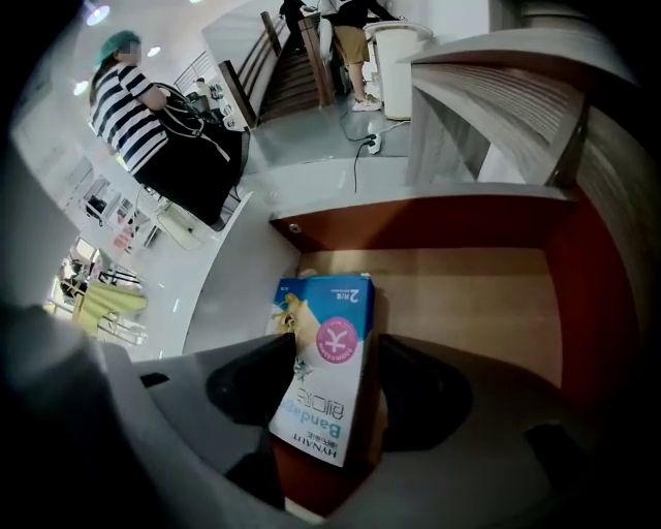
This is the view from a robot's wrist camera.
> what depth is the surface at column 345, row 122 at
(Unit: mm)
1121 mm
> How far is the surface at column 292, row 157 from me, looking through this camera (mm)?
939 mm
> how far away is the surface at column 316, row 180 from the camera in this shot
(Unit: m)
0.933 m
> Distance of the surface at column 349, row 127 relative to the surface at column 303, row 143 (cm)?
39.9 cm
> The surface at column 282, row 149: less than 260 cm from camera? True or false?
True
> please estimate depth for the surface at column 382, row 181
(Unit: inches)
32.7 in
